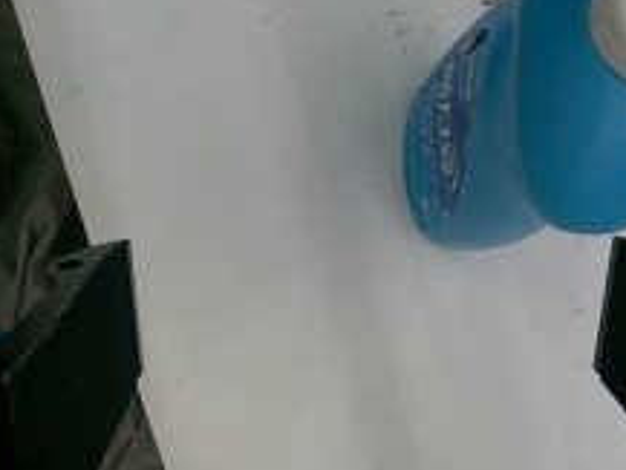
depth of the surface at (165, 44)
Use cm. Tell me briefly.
Roughly 32.1cm.
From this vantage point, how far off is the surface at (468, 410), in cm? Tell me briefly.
About 31.9cm.
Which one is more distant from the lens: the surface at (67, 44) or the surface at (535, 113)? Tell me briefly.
Probably the surface at (67, 44).
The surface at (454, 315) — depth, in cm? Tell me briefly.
Looks like 32.1cm.
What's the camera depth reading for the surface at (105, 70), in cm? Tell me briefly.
31.8cm, roughly.
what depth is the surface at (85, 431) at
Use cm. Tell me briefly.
Around 8.1cm.
